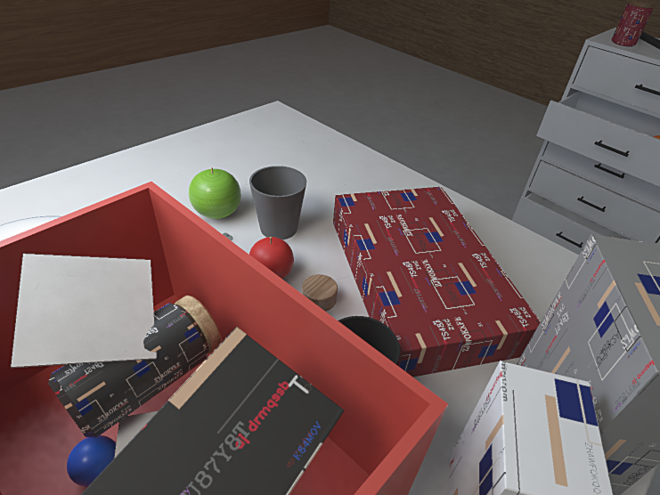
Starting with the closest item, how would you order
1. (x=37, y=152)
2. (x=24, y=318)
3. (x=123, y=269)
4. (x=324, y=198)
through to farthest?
1. (x=24, y=318)
2. (x=123, y=269)
3. (x=324, y=198)
4. (x=37, y=152)

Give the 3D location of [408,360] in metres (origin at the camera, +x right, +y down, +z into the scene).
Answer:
(0.087, 0.125, 0.500)

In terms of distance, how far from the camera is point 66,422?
0.460m

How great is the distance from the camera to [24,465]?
0.426 m

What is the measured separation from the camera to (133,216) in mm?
493

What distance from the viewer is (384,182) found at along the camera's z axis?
2.778 feet

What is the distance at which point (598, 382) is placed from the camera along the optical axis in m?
0.354

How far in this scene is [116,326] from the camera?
0.393m

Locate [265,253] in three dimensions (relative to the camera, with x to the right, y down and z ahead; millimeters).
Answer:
(-84, 8, 597)

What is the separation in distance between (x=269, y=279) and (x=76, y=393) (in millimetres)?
175

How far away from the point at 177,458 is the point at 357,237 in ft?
1.337

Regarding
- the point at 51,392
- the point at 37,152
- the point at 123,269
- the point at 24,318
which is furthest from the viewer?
the point at 37,152

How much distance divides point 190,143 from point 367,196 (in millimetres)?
411

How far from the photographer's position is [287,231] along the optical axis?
69.1cm

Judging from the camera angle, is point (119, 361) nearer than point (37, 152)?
Yes

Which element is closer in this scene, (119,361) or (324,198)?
(119,361)

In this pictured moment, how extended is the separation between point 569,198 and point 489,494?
1.943 meters

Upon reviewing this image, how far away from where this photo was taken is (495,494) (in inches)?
11.59

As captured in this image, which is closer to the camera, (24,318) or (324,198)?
(24,318)

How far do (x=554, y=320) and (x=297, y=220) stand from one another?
38.7cm

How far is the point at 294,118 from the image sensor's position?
1022 mm

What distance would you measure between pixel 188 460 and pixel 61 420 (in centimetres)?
27.3

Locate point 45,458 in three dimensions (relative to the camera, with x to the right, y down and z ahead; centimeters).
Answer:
(-26.9, 20.0, 43.2)
